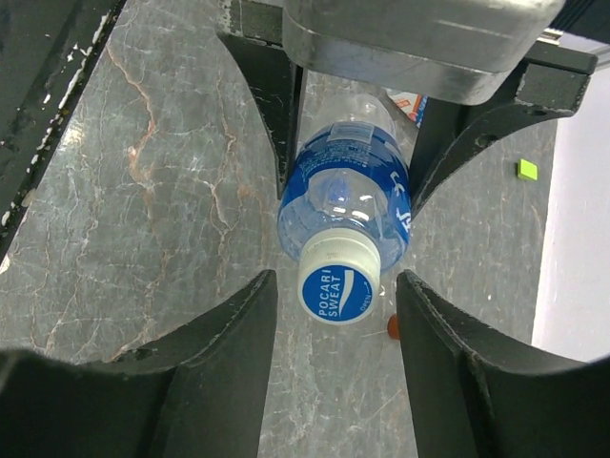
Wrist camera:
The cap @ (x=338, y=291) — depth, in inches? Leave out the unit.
5.6
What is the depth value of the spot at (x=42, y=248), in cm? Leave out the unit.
28.1
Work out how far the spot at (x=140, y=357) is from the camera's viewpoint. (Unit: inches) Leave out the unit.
3.0
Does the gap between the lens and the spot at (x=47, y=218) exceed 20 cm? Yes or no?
yes
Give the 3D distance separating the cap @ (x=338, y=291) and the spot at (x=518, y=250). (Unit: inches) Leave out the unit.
23.6
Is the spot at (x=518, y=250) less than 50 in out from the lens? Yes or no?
yes
